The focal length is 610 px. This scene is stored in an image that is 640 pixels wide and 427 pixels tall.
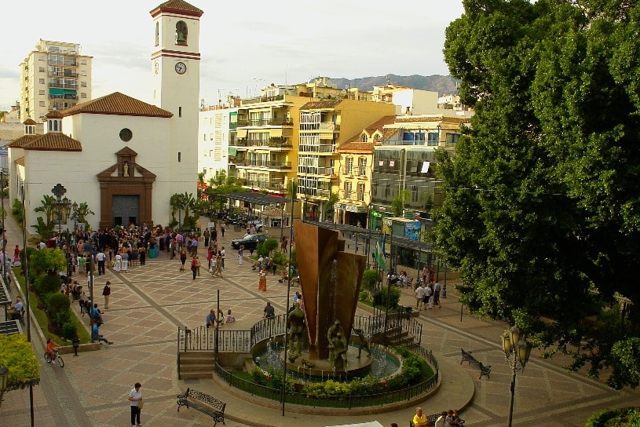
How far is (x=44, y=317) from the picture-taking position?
23.1 metres

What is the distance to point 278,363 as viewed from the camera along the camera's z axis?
60.7 ft

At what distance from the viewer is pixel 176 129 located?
155 ft

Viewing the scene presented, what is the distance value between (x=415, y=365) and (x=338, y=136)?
37.9 meters

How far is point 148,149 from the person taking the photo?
45.4 meters

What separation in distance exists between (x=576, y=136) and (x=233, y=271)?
23064 millimetres

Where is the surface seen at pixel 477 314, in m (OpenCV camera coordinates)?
(4.69, 3.02, 18.43)

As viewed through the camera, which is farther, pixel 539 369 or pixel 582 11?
pixel 539 369

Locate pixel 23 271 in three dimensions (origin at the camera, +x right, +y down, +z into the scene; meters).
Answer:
(-12.80, 2.53, 26.38)

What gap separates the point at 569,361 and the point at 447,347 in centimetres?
410

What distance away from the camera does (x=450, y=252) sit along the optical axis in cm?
1671

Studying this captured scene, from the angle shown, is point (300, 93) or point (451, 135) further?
point (300, 93)

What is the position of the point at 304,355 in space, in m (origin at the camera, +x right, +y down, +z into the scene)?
(-0.47, 4.26, 18.44)

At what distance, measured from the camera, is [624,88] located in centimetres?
1314

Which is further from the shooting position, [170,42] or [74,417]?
[170,42]

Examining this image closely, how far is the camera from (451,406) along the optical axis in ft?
54.5

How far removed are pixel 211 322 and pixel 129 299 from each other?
657 cm

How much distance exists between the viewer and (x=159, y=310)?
81.5 feet

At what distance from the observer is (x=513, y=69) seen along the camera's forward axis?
15.7 metres

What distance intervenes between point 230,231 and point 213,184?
1416cm

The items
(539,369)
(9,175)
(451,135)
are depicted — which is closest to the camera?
(539,369)

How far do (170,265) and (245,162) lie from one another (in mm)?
33977

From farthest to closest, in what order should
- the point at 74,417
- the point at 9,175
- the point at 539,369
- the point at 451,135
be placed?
the point at 9,175
the point at 451,135
the point at 539,369
the point at 74,417
